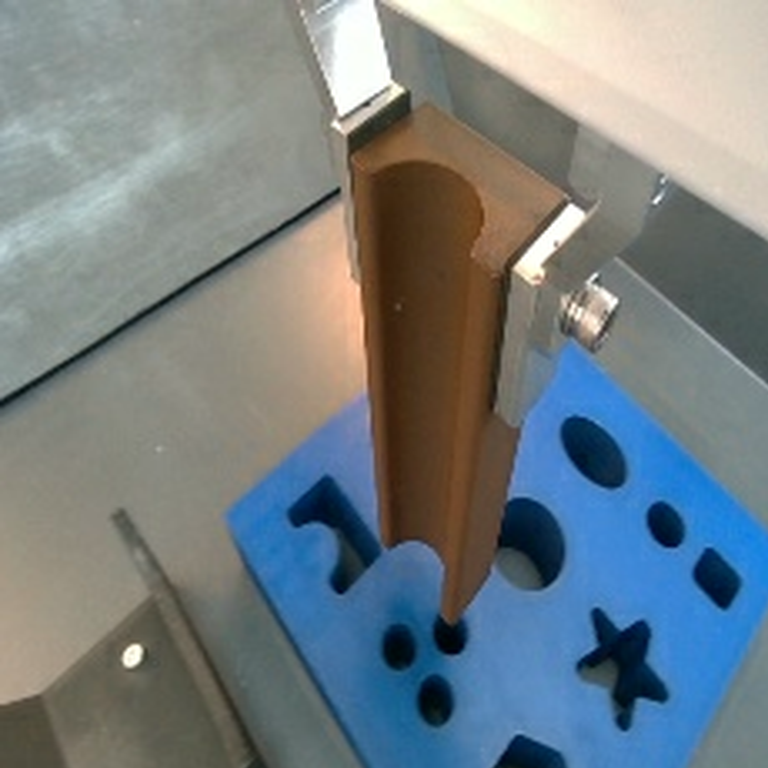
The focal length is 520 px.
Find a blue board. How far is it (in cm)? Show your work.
Location: (632, 565)
Edge pixels: (356, 749), (686, 457)
Size in the image = sqrt((686 - 356)^2 + (749 - 457)^2) = 441 px
True size: about 22.8 cm
Depth = focal length * true size / size in the image = 520 * 22.8 / 441 = 26.9 cm
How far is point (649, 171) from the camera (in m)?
0.086
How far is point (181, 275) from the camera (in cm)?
42.6
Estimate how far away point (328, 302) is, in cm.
43.1
